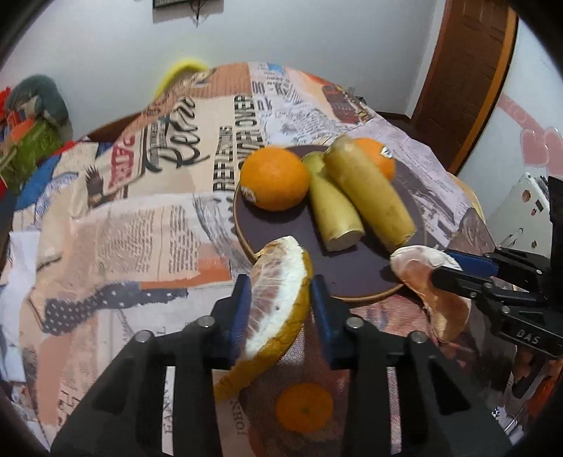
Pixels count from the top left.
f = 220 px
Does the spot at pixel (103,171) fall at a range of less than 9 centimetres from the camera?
no

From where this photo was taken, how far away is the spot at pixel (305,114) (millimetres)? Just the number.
375

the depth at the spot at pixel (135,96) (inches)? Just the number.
36.6

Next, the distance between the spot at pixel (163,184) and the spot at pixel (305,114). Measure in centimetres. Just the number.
29.5

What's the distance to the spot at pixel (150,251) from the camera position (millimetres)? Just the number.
162

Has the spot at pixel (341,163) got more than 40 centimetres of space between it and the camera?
no

